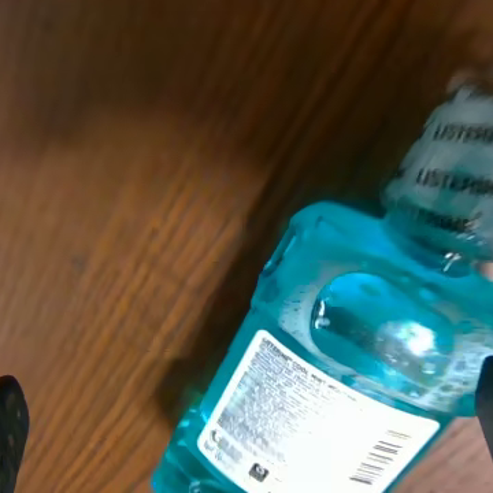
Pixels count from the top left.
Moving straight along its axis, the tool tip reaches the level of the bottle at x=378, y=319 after 0.026 m.
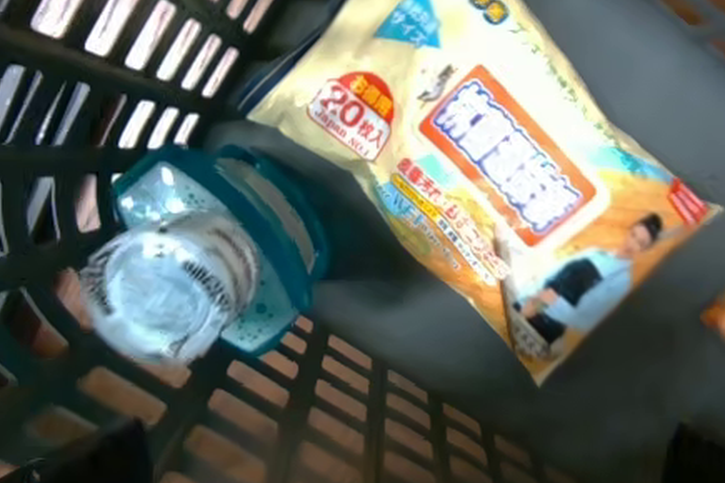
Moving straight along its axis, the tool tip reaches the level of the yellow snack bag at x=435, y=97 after 0.191 m.
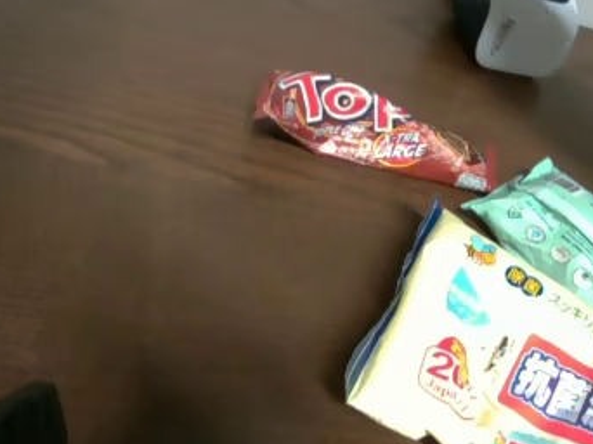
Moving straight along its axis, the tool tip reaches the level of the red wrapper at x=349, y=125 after 0.253 m.
